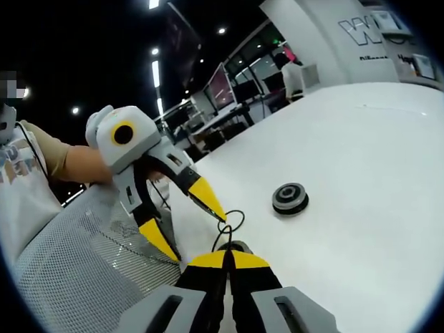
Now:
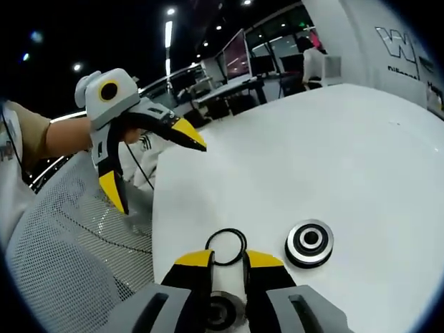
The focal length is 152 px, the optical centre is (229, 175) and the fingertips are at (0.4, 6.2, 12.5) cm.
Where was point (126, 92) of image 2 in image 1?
[143, 134]
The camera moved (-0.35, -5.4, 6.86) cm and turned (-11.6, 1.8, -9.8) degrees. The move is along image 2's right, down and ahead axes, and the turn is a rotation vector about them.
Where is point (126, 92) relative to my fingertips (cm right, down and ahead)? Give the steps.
Same point in image 1: (143, 134)
Lens distortion: too large to triangulate
Depth ~ 13.7 cm
Right of the camera ~ -12.8 cm
Down from the camera ~ -10.4 cm
Offset = (right, down, depth) - fingertips = (-12.8, -10.4, 13.7) - (0.4, 6.2, 12.5) = (-13.2, -16.6, 1.2) cm
Between the fingers? no
